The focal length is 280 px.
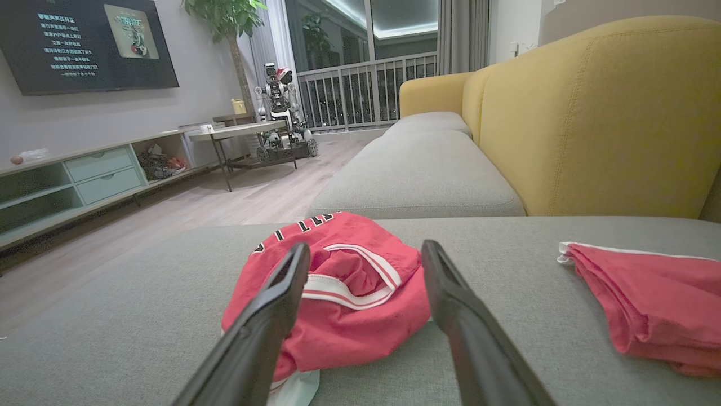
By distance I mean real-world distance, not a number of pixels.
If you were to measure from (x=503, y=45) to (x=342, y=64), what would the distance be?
7.475ft

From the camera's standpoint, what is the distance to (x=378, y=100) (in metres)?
3.910

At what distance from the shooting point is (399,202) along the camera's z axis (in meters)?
0.691

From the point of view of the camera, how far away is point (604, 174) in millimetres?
526

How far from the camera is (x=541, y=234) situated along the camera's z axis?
1.300 ft

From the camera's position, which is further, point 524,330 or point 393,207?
point 393,207

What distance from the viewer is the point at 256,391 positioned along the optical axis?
0.063m

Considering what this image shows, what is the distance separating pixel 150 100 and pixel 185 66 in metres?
0.617

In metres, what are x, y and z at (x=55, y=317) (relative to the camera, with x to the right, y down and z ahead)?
(-0.429, 0.129, 0.368)

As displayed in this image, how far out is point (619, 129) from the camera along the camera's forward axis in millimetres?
488

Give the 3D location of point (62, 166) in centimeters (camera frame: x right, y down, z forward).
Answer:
(-182.9, -36.7, 161.8)

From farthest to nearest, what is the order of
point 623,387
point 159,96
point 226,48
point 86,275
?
point 226,48
point 159,96
point 86,275
point 623,387

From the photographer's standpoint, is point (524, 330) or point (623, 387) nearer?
point (623, 387)

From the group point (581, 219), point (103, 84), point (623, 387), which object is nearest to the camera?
point (623, 387)

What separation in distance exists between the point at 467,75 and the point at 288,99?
1.832 metres

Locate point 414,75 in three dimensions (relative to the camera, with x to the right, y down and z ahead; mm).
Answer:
(708, -1983, 3637)

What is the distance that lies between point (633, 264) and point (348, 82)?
425.4cm

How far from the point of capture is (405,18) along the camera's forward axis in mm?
3444

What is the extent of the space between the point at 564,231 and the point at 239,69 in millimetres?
3868

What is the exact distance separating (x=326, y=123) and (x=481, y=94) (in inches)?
122.69

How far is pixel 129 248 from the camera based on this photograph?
4.920 feet

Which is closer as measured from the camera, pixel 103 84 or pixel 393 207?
pixel 393 207

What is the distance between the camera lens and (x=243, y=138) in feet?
11.520
